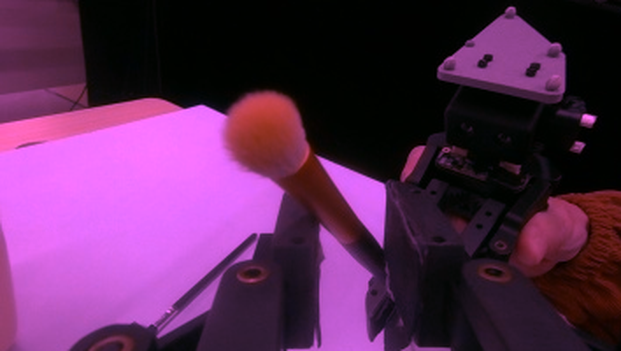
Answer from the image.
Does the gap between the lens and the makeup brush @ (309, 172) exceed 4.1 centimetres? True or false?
true
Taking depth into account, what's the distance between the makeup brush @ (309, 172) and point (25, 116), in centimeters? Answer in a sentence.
The distance from the makeup brush @ (309, 172) to point (25, 116) is 202.2 centimetres.
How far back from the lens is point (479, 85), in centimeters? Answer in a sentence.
Point (479, 85) is at a depth of 17.0 centimetres.
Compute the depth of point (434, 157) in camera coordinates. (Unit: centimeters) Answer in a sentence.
The estimated depth of point (434, 157) from the camera is 21.7 centimetres.
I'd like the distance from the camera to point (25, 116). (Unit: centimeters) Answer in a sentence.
The range from the camera to point (25, 116) is 165.5 centimetres.
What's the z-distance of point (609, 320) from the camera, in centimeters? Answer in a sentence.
Point (609, 320) has a depth from the camera of 25.0 centimetres.
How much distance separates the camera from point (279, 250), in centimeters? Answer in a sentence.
Point (279, 250) lies at roughly 7.4 centimetres from the camera.
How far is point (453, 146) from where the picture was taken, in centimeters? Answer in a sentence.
From where the picture was taken, point (453, 146) is about 21.2 centimetres away.
